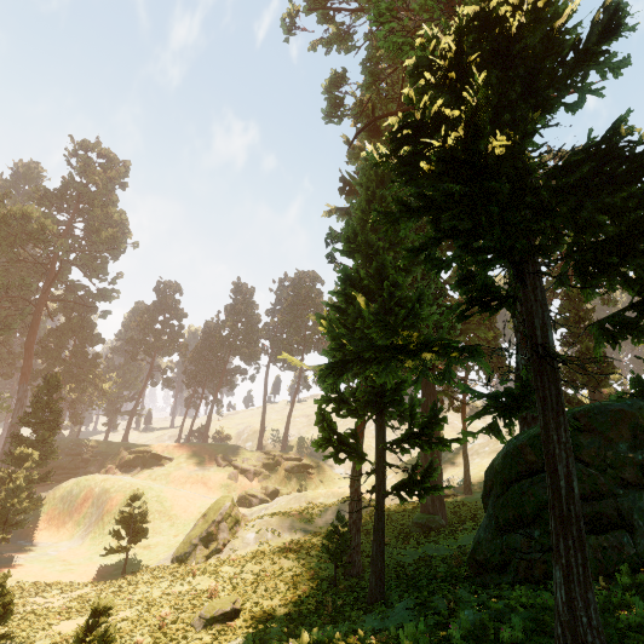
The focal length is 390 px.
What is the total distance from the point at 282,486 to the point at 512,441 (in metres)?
48.1

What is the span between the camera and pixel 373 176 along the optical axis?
22.6m

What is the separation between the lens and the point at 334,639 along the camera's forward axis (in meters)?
8.84

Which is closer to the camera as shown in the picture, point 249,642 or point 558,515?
point 558,515

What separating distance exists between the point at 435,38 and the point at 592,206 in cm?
542

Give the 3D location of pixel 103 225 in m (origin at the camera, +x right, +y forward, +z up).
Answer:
(-35.01, 65.48, 15.37)

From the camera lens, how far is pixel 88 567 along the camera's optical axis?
33.0m

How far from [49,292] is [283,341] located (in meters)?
36.8

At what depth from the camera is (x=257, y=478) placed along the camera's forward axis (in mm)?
57722

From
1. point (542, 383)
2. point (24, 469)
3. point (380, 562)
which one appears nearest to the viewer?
point (542, 383)

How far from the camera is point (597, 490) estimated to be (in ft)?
40.0

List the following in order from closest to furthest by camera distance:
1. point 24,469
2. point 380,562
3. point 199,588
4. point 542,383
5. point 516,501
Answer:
point 542,383 < point 516,501 < point 380,562 < point 199,588 < point 24,469

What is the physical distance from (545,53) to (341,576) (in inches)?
970

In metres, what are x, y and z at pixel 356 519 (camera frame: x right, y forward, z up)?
(2.15, 23.00, -12.01)

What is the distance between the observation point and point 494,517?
1500cm

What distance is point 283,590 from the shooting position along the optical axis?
67.9 ft

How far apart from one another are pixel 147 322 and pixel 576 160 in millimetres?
76367

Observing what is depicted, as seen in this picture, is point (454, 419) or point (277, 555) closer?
point (277, 555)

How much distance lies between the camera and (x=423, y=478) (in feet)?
63.6

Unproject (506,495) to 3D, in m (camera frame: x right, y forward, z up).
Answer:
(7.22, 14.46, -6.79)

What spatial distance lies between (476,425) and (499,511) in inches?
2597

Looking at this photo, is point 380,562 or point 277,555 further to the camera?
point 277,555

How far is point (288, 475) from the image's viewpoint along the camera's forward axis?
58.1 metres
